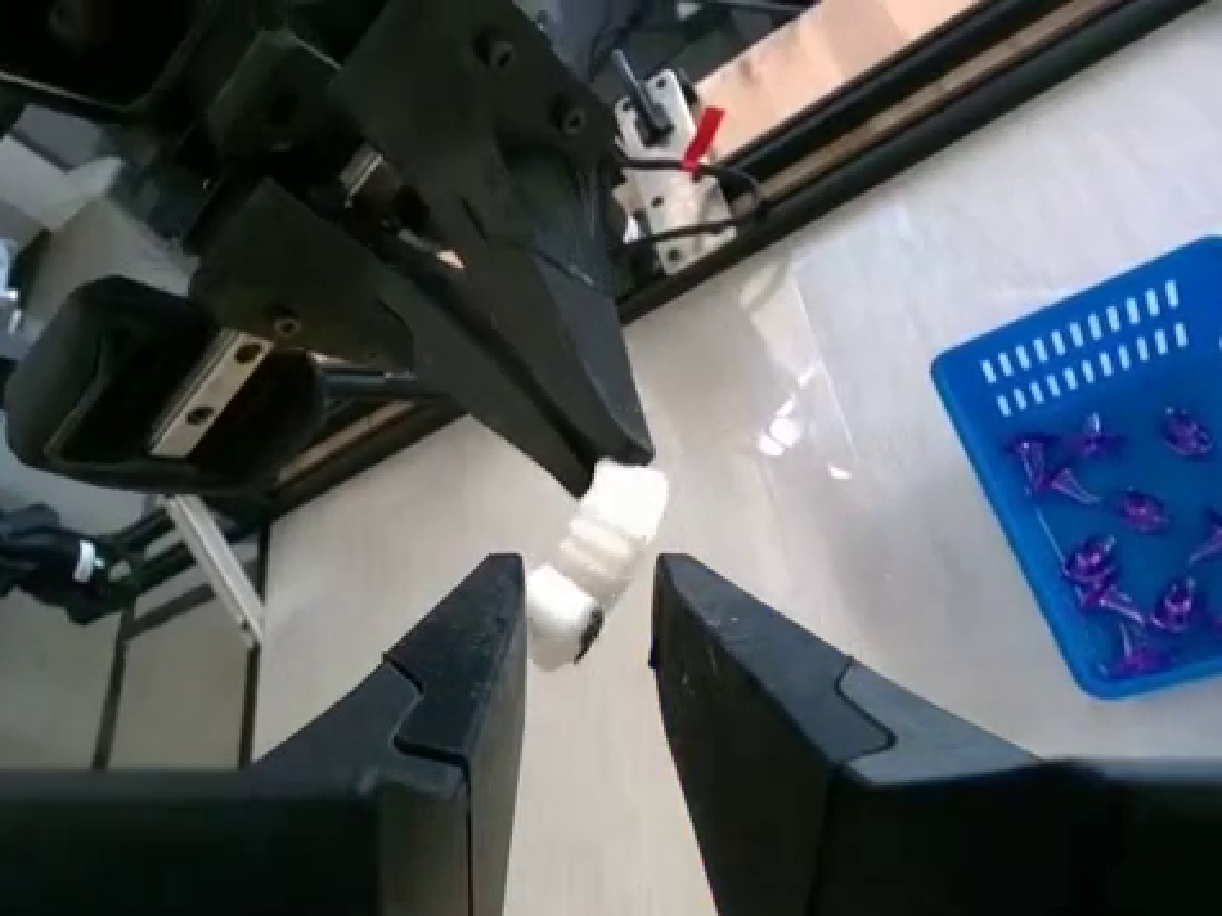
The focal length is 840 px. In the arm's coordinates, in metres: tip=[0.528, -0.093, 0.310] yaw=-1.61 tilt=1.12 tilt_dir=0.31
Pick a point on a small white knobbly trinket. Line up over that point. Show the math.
Small white knobbly trinket: at (582, 572)
Where the gripper would land: (609, 600)
Gap right in the picture ≈ -0.003 m
Gap up in the picture ≈ 0.004 m
Picture right, in the arm's axes = (cos(yaw), sin(yaw)) = (cos(-1.61), sin(-1.61)) = (-0.039, -0.999)
Picture up, in the arm's axes = (-sin(yaw), cos(yaw)) = (0.999, -0.039)
Move = gap right × picture right + gap up × picture up = -0.003 × (-0.039, -0.999) + 0.004 × (0.999, -0.039) = (0.004, 0.003) m
New position = tip + move = (0.528, -0.093) + (0.004, 0.003) = (0.532, -0.090) m
Length of the move = √(0.004² + 0.003²) = 0.005 m
Lined up to begin with (within 0.02 m)? 0.005 < 0.02, so yes
